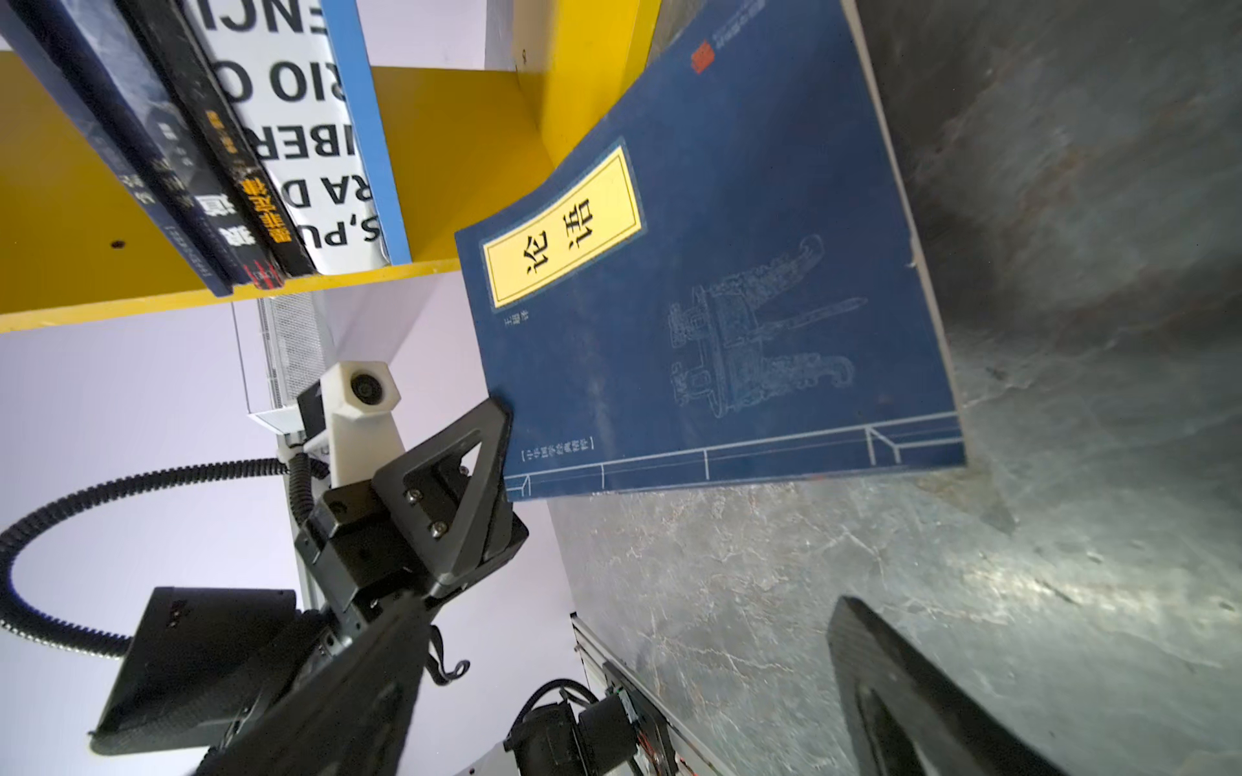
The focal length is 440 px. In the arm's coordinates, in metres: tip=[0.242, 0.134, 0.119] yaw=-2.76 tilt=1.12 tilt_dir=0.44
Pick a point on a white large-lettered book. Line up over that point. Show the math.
White large-lettered book: at (290, 120)
Where the gripper would land: (934, 464)
Error right in the image ≈ -0.205 m
Error up in the image ≈ 0.085 m
Image right, in the arm's axes = (cos(yaw), sin(yaw)) = (cos(-2.76), sin(-2.76)) = (-0.928, -0.372)
Image up, in the arm's axes = (-sin(yaw), cos(yaw)) = (0.372, -0.928)
Move = error right × image right + error up × image up = -0.205 × (-0.928, -0.372) + 0.085 × (0.372, -0.928) = (0.222, -0.003) m
New position = tip + move = (0.242, 0.134) + (0.222, -0.003) = (0.464, 0.131) m
Distance to move = √(0.222² + (-0.003)²) = 0.222 m
Lined up already (within 0.02 m)? 0.222 ≥ 0.02, so no
